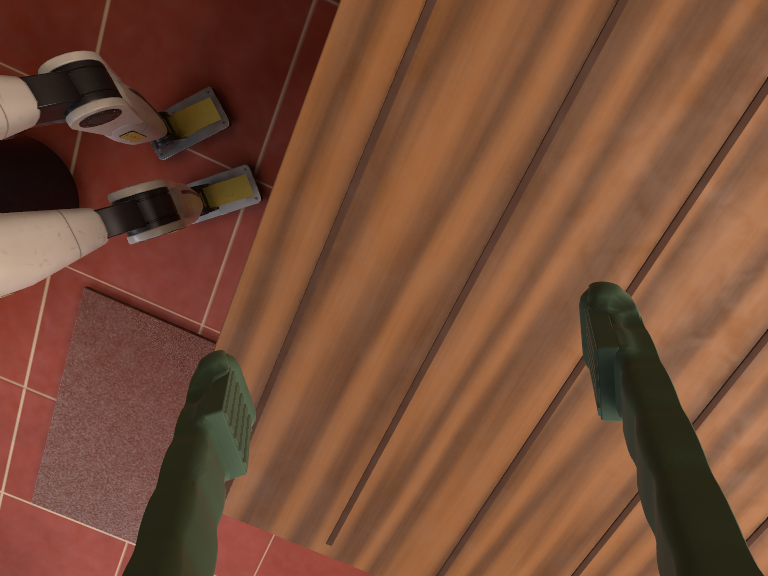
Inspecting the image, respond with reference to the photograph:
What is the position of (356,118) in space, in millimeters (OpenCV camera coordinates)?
(-24, -151, 410)

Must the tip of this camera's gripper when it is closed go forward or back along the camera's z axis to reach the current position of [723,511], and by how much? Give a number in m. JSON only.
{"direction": "back", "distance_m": 0.098}

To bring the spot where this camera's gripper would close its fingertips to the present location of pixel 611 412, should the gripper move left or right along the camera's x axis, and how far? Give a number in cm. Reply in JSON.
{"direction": "right", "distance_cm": 5.7}

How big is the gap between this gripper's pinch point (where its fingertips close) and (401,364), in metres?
0.311

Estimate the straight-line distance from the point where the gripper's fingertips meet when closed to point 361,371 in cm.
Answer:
32.0

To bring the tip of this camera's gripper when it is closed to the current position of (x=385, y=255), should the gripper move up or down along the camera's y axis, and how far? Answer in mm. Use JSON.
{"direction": "up", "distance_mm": 57}

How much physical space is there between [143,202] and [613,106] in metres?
0.683

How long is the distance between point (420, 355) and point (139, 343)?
1240 millimetres

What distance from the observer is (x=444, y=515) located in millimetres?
537

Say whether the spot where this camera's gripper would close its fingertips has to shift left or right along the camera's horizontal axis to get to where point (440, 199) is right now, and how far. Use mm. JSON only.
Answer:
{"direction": "right", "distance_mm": 43}

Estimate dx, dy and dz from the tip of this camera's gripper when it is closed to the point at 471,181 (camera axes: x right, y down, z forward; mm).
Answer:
(71, -122, 245)

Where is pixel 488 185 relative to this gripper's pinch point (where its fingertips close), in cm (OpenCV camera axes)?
(8.6, -11.9, 24.5)

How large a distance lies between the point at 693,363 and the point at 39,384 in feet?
5.932

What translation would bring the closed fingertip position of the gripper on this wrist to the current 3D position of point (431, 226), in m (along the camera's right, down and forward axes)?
(0.036, -0.083, 0.260)

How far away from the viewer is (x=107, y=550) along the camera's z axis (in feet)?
5.666

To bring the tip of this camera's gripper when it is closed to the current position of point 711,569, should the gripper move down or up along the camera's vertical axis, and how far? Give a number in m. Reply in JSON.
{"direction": "down", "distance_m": 0.017}

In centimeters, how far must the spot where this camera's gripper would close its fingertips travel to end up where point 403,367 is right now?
31.3

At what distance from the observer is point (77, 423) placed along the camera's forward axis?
1534 millimetres

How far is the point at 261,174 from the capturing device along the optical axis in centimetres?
126.1

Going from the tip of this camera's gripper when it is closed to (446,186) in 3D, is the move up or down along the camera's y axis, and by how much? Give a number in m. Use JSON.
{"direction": "up", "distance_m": 0.118}
